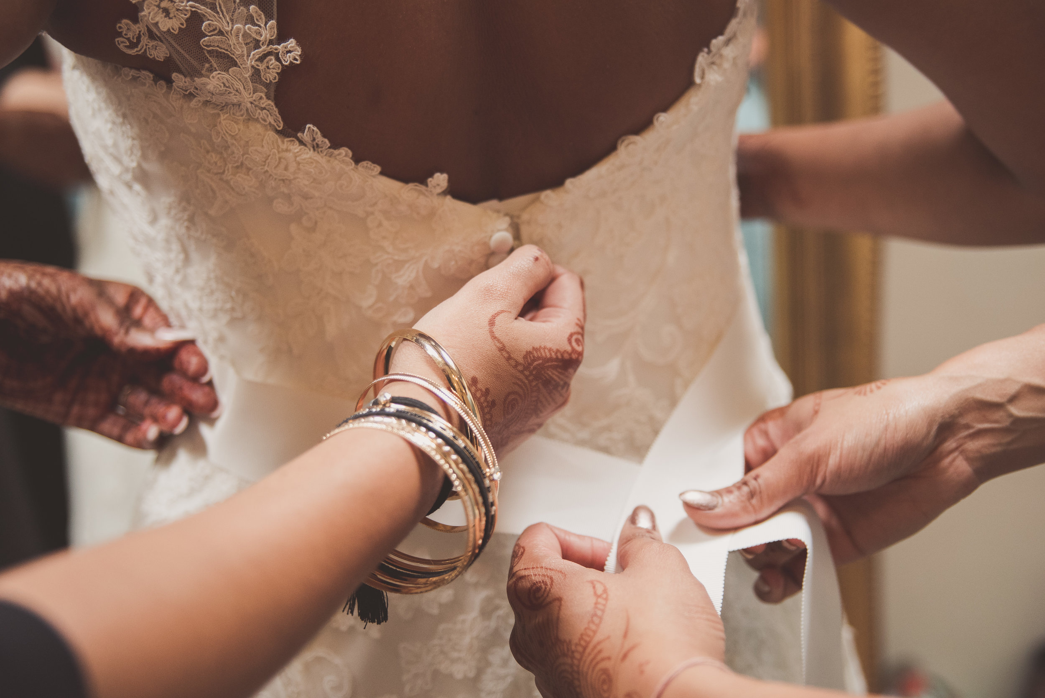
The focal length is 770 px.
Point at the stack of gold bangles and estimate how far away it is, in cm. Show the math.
Location: (443, 451)
Endpoints: (422, 333), (437, 586)
Apparent span = √((437 − 422)² + (586 − 333)²) = 253 px
Real span ≈ 8.5 cm
Depth = focal length × real span ÷ apparent span = 770 × 8.5 ÷ 253 = 25.9 cm
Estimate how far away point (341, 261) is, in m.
0.310
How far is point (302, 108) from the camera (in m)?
0.287
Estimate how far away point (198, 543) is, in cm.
20.0
